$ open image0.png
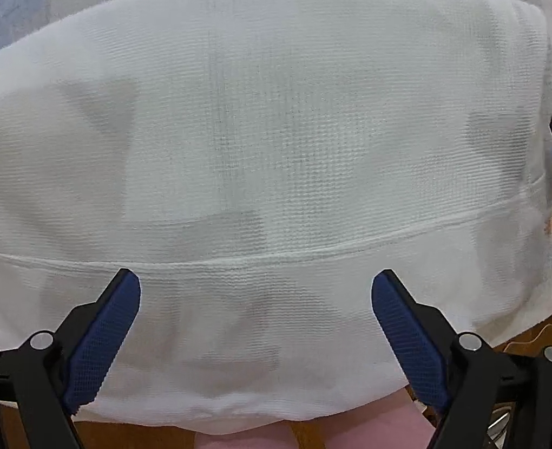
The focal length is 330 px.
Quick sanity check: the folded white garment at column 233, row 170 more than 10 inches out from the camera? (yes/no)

no

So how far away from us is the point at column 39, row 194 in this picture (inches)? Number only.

6.3

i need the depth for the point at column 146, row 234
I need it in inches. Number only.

6.8

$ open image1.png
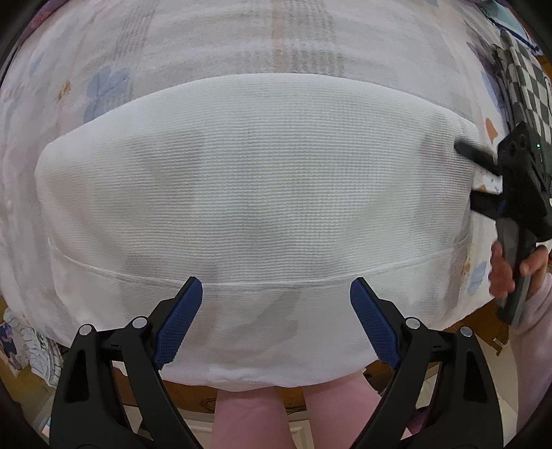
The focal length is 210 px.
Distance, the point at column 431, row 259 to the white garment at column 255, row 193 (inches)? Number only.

7.1

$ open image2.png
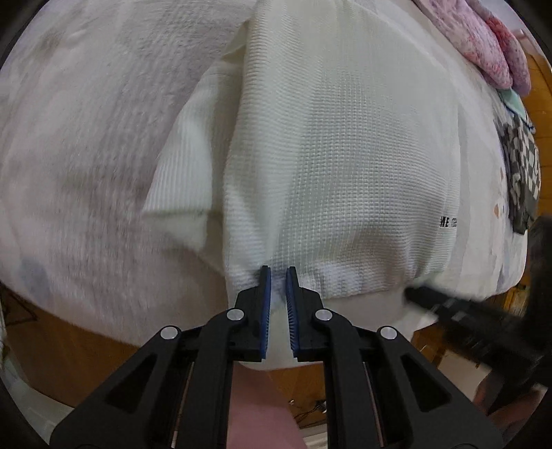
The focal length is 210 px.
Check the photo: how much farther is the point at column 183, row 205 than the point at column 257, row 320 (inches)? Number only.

1.1

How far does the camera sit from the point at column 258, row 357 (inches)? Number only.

2.6

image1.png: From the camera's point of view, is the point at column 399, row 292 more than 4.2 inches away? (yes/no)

yes

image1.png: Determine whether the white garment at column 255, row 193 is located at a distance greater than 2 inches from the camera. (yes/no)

yes

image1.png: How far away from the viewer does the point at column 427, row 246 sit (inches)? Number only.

6.6

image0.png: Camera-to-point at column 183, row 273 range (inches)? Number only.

7.1

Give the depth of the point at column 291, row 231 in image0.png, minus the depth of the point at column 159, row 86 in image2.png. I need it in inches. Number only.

3.0

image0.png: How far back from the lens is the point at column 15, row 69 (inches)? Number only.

5.7

